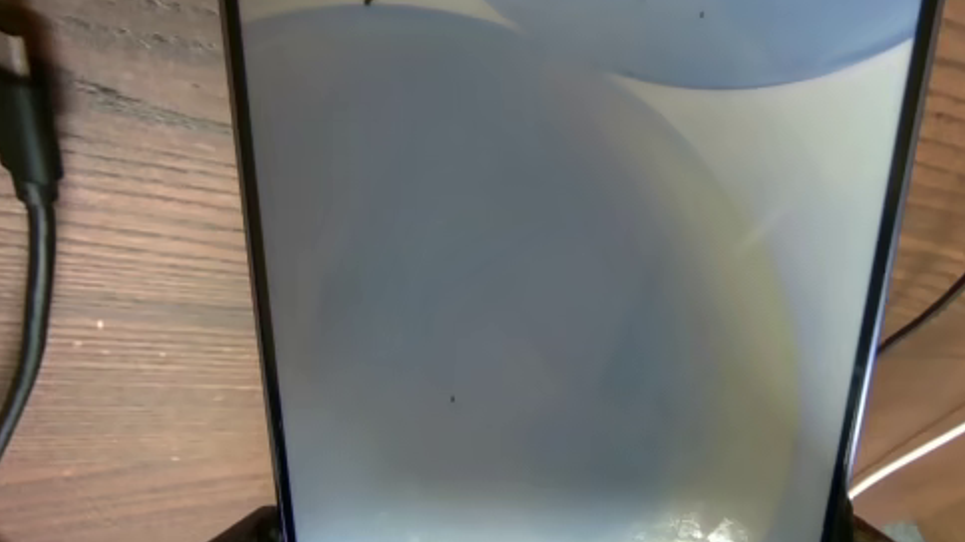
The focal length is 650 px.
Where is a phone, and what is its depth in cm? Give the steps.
Position in the image: (567, 313)
Edge pixels: (262, 312), (882, 312)
Size in pixels = 882 - 262 = 620 px
Physical size ≈ 7.3 cm
Depth = focal length · physical size / size in pixels = 650 · 7.3 / 620 = 7.7 cm
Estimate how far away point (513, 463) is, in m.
0.08
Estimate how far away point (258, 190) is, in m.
0.07
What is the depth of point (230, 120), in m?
0.14
